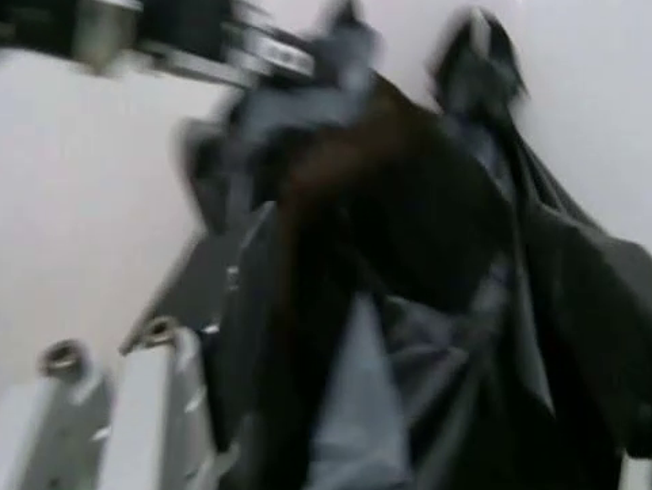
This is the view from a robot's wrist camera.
How far away from the viewer does pixel (641, 63) sit? No need to be exact.
=> 33 cm
How much distance lies between pixel (185, 234) and pixel (11, 147), point to point? No need to be exact.
=> 28 cm
What's the camera depth reading for pixel (166, 221)? No need to be exact.
=> 54 cm
Find the depth of pixel (92, 91). No need to be exact.
=> 54 cm
At what distance from the camera does pixel (397, 65) appear? No need to be exact.
=> 41 cm
Which is nearest the camera out of pixel (11, 147) and pixel (174, 151)?
=> pixel (174, 151)
